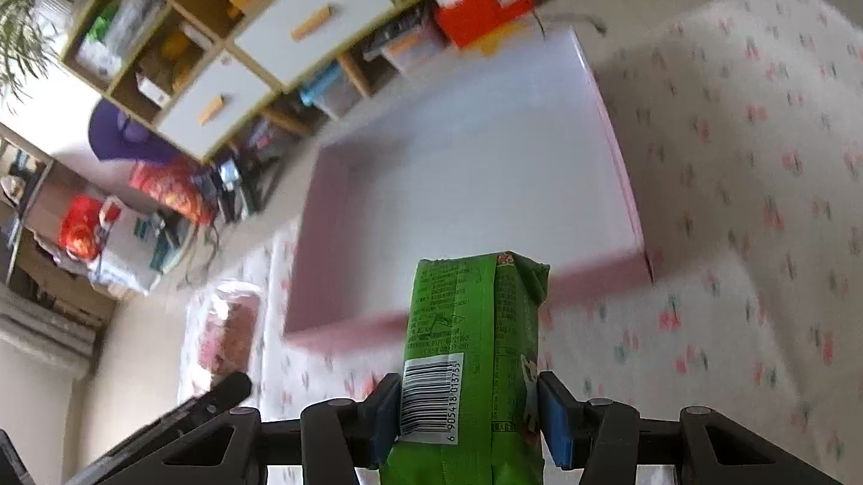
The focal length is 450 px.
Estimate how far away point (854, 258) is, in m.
0.178
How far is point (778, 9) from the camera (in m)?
0.249
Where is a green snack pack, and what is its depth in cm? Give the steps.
Position in the image: (475, 359)
Endpoints: (402, 377), (535, 380)
Span in the image = √((535 − 402)² + (380 − 377)²) = 133 px
Physical span ≈ 3.7 cm
Distance = focal length × physical span ÷ span in the image = 450 × 3.7 ÷ 133 = 12.5 cm
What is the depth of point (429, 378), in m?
0.119
